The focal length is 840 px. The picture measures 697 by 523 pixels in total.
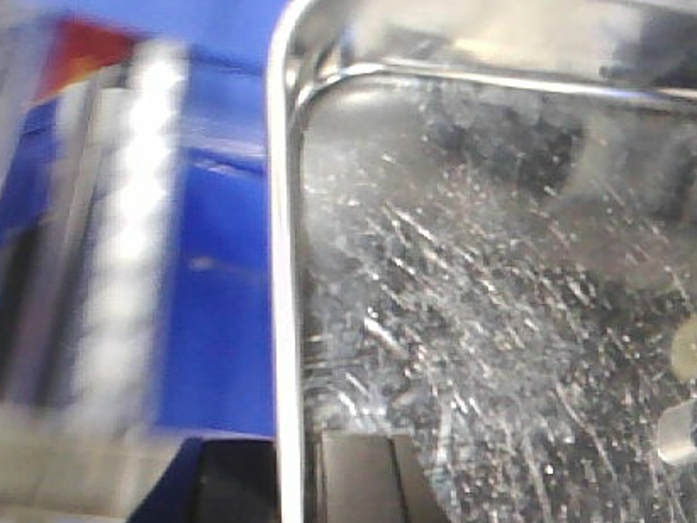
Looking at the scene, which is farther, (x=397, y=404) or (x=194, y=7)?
(x=194, y=7)

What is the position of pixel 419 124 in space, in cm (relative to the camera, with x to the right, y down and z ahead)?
(1.6, -3.1, 18.9)

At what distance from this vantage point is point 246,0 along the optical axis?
0.501 meters

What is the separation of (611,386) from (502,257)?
35 mm

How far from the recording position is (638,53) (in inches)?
8.38

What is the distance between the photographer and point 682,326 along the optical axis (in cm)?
20.0

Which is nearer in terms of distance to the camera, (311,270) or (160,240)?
(311,270)

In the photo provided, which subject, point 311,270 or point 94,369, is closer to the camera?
point 311,270

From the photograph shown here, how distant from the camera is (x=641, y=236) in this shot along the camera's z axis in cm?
20.4

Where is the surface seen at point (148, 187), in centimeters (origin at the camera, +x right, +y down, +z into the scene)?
(-12.3, -4.5, 50.6)

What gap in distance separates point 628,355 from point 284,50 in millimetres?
99

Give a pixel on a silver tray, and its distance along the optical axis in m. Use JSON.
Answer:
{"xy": [572, 303], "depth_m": 0.189}

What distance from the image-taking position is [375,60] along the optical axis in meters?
0.191

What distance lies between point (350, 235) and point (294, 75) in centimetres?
4.0

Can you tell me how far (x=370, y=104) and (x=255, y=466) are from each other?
0.342 feet

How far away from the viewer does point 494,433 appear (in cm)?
16.5

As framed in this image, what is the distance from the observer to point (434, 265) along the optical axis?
176 mm

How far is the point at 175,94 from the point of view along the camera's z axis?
0.580 metres
